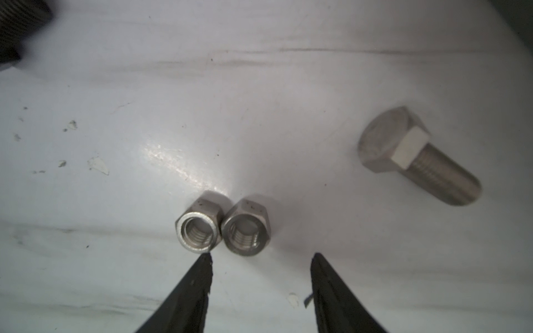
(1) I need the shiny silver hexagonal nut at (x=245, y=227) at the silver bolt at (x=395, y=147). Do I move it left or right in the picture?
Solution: Right.
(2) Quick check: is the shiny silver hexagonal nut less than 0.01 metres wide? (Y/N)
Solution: N.
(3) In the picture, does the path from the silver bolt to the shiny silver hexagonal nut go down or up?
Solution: Down.
